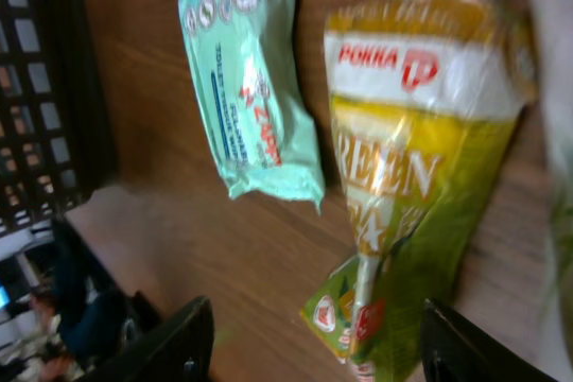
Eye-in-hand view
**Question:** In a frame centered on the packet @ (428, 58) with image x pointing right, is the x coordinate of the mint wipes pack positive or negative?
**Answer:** negative

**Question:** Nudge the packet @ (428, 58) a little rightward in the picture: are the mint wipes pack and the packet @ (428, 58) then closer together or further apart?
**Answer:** further apart

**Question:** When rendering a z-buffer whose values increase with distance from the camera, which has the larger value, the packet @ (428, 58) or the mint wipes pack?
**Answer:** the mint wipes pack

